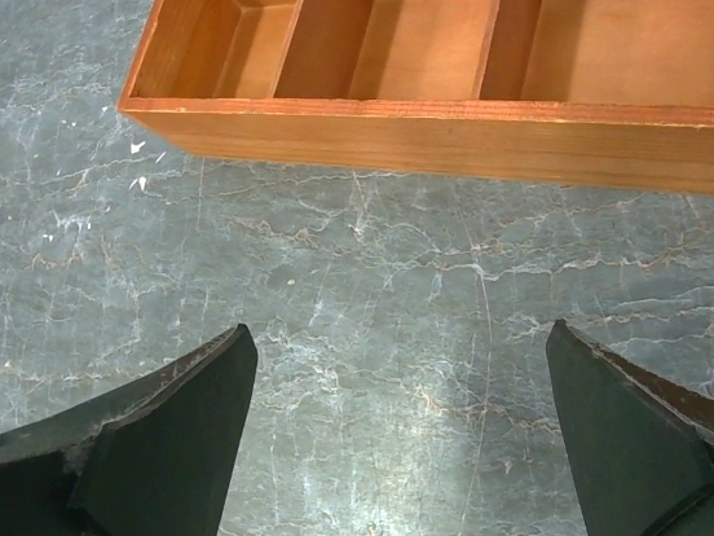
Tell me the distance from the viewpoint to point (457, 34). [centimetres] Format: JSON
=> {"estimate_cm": 24.5}
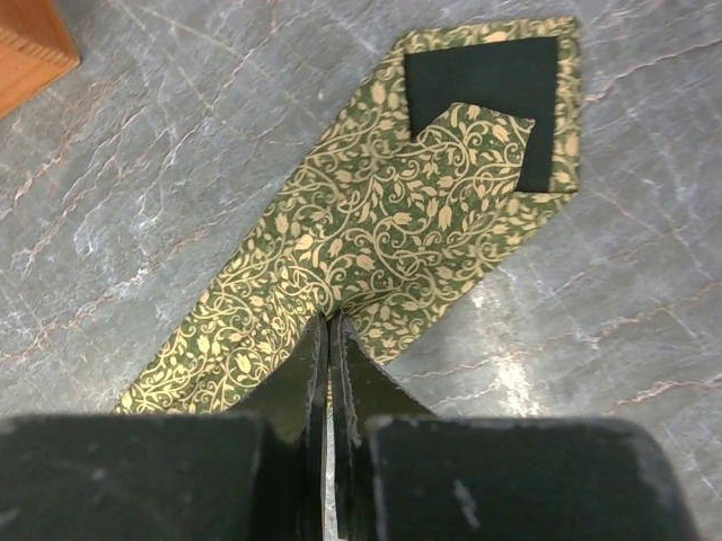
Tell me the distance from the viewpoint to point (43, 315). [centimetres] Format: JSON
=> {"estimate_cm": 20.6}
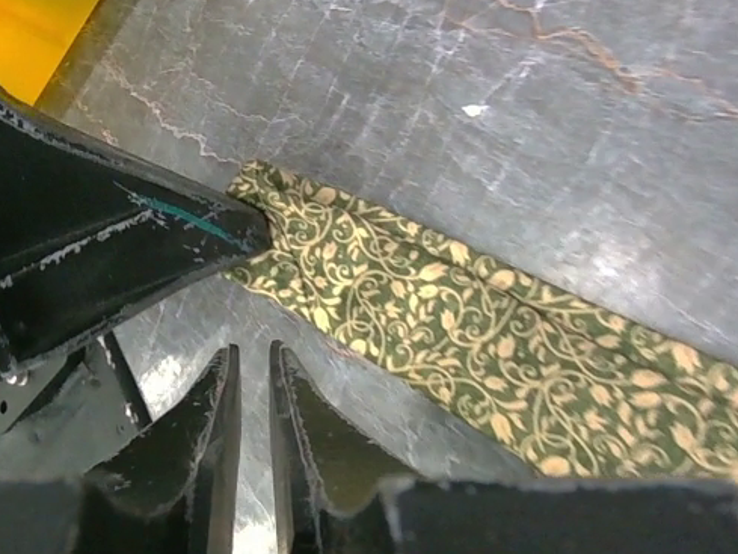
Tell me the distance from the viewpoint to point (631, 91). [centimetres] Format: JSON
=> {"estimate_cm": 17.7}
